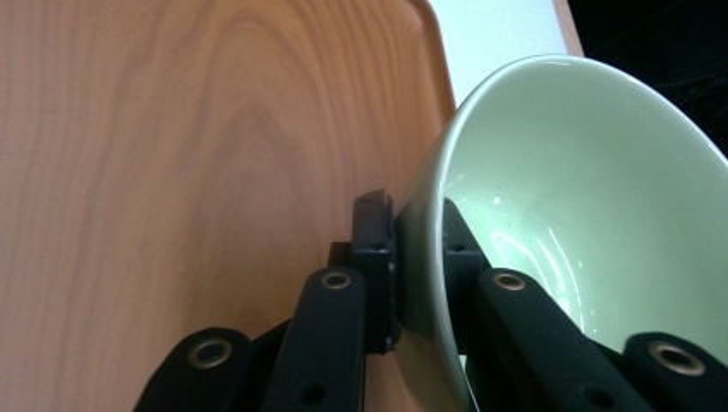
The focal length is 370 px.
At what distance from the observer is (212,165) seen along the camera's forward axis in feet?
0.55

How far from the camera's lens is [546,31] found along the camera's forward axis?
0.42m

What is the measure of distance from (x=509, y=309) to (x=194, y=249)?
0.13 metres

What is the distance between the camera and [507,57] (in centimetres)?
35.1

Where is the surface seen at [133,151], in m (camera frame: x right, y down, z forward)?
(-0.094, -0.022, 0.152)

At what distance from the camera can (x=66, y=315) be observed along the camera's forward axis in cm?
12.7

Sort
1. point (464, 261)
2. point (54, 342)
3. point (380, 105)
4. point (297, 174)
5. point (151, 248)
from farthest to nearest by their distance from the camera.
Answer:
1. point (380, 105)
2. point (297, 174)
3. point (151, 248)
4. point (54, 342)
5. point (464, 261)

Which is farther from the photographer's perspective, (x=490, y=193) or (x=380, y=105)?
(x=380, y=105)

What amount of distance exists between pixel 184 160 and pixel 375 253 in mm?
120

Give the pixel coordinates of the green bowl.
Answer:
(593, 213)

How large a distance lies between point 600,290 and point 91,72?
0.22 m

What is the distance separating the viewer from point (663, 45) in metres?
1.26

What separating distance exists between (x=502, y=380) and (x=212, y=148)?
0.501 ft

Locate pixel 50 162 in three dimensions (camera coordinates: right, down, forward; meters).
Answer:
(-0.115, -0.016, 0.137)

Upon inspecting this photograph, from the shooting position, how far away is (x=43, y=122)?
0.14m

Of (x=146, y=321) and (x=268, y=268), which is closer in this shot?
(x=146, y=321)

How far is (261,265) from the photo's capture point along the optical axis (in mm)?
168

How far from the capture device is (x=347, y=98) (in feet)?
0.73
